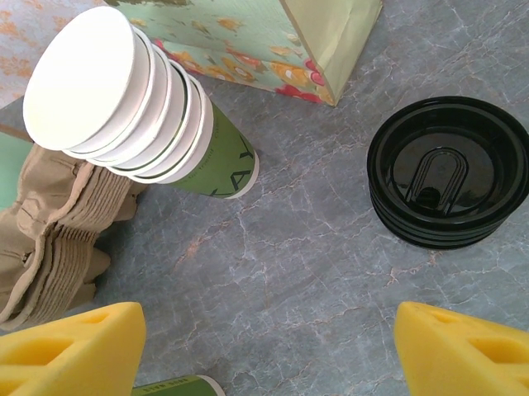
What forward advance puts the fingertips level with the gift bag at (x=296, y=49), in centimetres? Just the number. 18.2
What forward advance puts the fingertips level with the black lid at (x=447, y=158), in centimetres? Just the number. 12.9
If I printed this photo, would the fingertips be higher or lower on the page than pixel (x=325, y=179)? lower
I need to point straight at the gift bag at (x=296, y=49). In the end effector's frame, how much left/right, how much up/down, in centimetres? right: 2.0 / up: 6.6
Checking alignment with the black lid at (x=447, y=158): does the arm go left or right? right
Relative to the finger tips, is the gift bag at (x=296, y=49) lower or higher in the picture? higher
